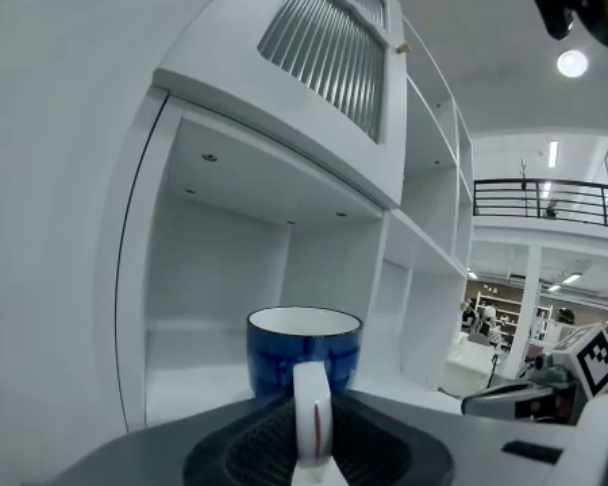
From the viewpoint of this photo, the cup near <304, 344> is 3.8 inches away.
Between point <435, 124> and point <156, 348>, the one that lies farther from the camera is point <435, 124>.
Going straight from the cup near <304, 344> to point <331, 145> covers 7.0 inches.
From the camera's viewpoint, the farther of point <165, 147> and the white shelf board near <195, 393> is the white shelf board near <195, 393>.
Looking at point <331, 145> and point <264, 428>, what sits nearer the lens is point <264, 428>.
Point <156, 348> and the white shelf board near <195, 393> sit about 4.7 inches from each other.
